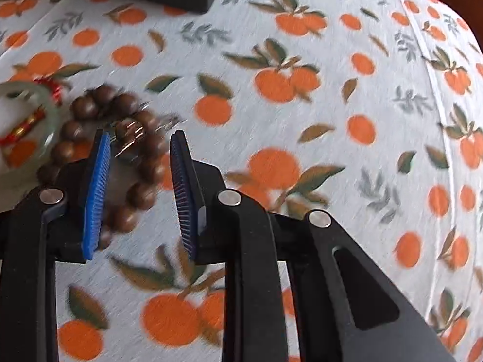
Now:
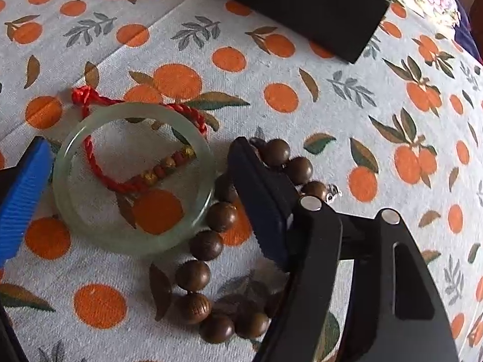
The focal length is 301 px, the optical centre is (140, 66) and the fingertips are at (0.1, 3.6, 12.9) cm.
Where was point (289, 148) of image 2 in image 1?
[115, 91]
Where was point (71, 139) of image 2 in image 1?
out of view
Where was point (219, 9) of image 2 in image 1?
[84, 3]
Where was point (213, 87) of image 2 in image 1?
[70, 61]
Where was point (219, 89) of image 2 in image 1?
[75, 61]
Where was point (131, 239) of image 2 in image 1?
[7, 176]
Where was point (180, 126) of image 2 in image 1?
[37, 91]
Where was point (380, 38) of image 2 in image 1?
out of view
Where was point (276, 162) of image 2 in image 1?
[103, 101]
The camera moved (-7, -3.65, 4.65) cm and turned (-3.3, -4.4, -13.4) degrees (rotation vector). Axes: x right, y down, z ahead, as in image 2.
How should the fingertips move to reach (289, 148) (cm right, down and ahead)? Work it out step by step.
Same point in image 1: (115, 91)
Lens distortion: too large to triangulate
Depth: about 12.1 cm
Right of the camera: about 6.8 cm
Down from the camera: about 3.8 cm
Offset = (right, down, depth) - fingertips = (6.8, 3.8, 12.1) - (0.1, 3.6, 12.9) = (6.7, 0.2, -0.8) cm
Between the fingers? no
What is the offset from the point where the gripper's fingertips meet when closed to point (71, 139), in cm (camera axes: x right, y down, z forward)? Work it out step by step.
Same point in image 1: out of view, so can't triangulate
Depth: about 13.8 cm
Right of the camera: about -3.3 cm
Down from the camera: about 3.5 cm
Offset = (right, down, depth) - fingertips = (-3.3, 3.5, 13.8) - (0.1, 3.6, 12.9) = (-3.4, -0.1, 0.9) cm
Between the fingers? maybe
